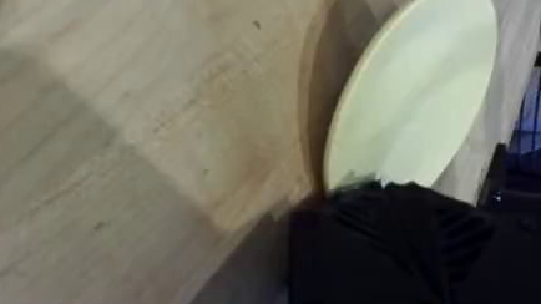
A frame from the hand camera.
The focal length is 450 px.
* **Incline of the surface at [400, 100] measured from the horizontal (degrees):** 30
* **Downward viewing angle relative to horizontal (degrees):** 34
